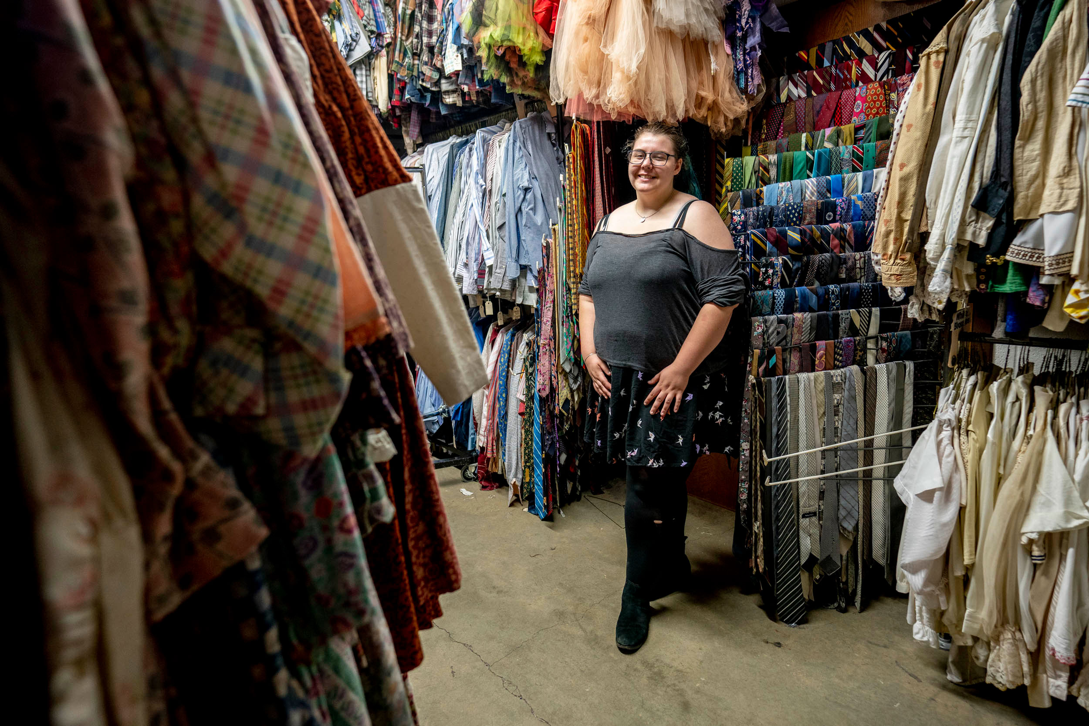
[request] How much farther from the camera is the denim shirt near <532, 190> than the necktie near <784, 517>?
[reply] 0.8 m
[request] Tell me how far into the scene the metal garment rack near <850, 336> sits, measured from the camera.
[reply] 2.2 m
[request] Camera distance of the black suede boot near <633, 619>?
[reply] 2.1 m
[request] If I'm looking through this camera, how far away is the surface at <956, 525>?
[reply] 1.8 m
